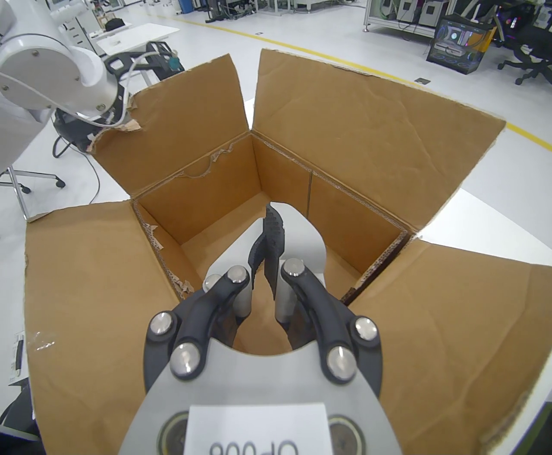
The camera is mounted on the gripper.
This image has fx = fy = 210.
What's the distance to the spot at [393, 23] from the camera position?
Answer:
94.9 inches
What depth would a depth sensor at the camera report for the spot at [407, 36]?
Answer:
98.3 inches
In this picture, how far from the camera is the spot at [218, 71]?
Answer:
11.4 inches
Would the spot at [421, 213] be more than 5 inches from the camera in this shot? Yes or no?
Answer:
yes
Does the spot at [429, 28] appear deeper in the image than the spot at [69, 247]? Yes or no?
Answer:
yes
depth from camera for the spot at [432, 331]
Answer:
5.4 inches
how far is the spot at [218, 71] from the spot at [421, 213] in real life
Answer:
12.6 inches
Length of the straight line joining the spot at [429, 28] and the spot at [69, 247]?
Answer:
147.3 inches
